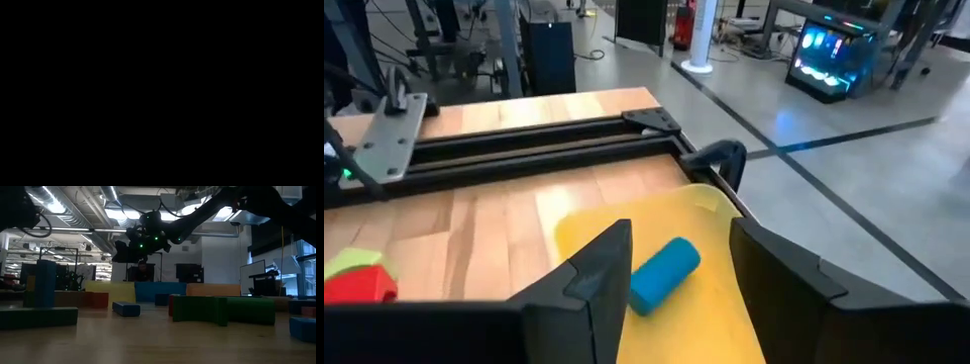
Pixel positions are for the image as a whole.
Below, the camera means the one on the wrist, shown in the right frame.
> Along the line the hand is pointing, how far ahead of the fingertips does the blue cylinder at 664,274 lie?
0.10 meters
